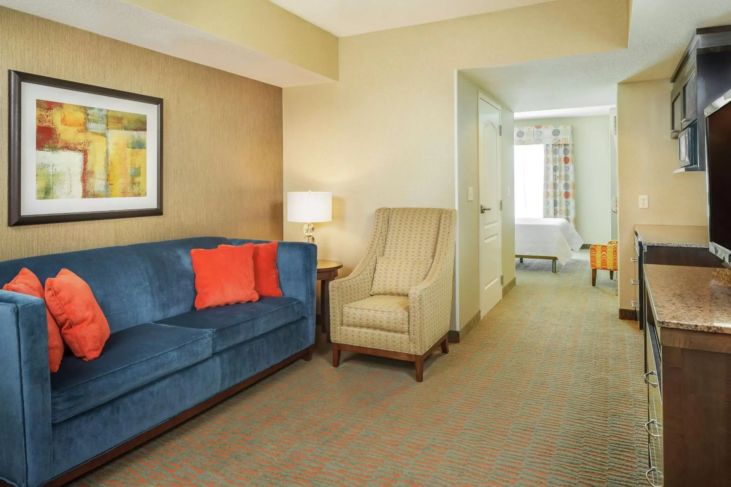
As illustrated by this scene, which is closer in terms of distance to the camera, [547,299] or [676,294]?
[676,294]

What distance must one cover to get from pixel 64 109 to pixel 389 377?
8.28 feet

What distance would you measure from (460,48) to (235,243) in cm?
227

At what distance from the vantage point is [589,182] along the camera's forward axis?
9.52 meters

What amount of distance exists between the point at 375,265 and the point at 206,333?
1.58 metres

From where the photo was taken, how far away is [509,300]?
551 centimetres

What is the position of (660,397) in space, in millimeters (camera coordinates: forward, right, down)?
(1571, 914, 477)

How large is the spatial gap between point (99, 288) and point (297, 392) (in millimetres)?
1257

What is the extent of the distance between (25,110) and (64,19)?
54 cm

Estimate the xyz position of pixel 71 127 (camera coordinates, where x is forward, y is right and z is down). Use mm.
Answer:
(2900, -1683, -662)

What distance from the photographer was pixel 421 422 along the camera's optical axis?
8.79 ft

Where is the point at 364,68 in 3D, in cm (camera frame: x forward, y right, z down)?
(432, -1, -149)

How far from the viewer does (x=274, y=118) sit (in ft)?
15.1

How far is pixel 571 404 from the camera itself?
2859 mm

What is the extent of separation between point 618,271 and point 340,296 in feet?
8.70

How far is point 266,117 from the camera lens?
4.52 meters

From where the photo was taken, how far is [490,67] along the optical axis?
388 cm

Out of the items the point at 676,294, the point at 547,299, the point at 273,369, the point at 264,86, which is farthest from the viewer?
the point at 547,299

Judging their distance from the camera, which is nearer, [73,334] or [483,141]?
[73,334]

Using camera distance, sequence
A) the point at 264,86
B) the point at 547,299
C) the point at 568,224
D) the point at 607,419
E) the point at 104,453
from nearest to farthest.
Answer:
1. the point at 104,453
2. the point at 607,419
3. the point at 264,86
4. the point at 547,299
5. the point at 568,224

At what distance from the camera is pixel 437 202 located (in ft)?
13.5

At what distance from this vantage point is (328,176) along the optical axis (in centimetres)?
455

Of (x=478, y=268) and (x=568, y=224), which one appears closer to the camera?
(x=478, y=268)
